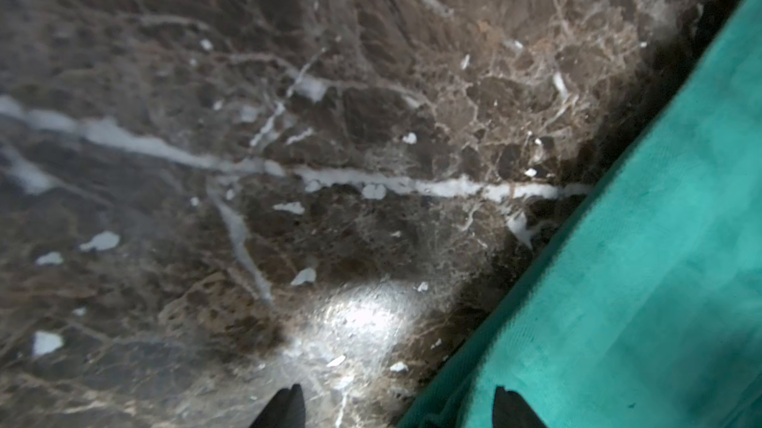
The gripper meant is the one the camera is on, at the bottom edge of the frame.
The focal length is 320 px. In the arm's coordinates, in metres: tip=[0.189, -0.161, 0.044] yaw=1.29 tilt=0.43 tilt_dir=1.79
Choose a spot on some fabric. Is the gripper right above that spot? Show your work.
Fabric: at (661, 328)
Spot straight below the gripper: (375, 342)
Gap right in the picture ~ 0.142 m
Gap up in the picture ~ -0.017 m (measured parallel to the ground, though from here the point appears above the landing spot)
Picture right, in the arm's axes = (cos(yaw), sin(yaw)) = (cos(1.29), sin(1.29)) = (0.277, 0.961)
Picture up, in the arm's axes = (-sin(yaw), cos(yaw)) = (-0.961, 0.277)
Move = gap right * picture right + gap up * picture up = 0.142 * (0.277, 0.961) + (-0.017) * (-0.961, 0.277) = (0.056, 0.132) m
New position = tip + move = (0.189, -0.161) + (0.056, 0.132) = (0.245, -0.029) m
Length of the move = sqrt(0.056**2 + 0.132**2) = 0.143 m
Lined up (within 0.02 m)? 0.143 >= 0.02, so no
